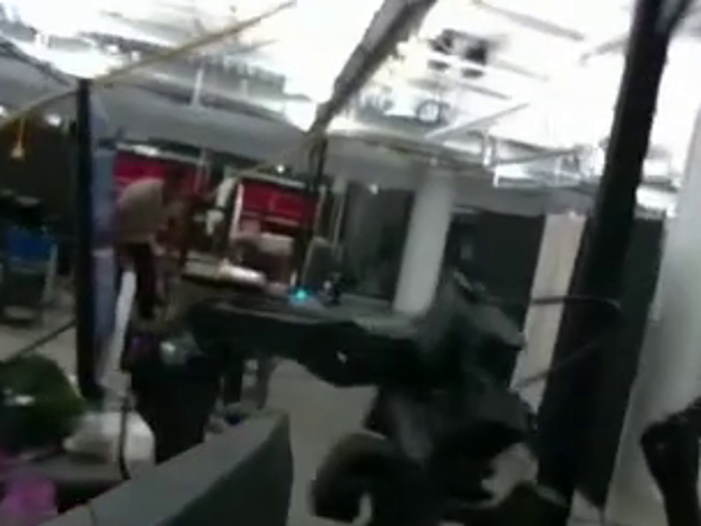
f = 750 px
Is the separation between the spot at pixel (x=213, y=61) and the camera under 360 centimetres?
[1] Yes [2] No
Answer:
[2]
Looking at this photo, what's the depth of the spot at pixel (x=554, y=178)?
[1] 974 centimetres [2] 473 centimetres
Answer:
[2]
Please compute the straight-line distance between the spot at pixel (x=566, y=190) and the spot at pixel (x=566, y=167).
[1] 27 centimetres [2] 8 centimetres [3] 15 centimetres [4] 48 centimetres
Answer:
[3]
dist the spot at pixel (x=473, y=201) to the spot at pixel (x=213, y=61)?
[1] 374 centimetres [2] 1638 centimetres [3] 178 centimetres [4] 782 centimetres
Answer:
[3]
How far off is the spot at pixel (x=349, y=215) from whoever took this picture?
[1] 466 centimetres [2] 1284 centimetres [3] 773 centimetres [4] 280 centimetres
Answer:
[1]
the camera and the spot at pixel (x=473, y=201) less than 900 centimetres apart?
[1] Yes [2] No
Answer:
[1]
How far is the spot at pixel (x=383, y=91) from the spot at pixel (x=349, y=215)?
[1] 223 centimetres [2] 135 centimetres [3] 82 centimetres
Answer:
[3]
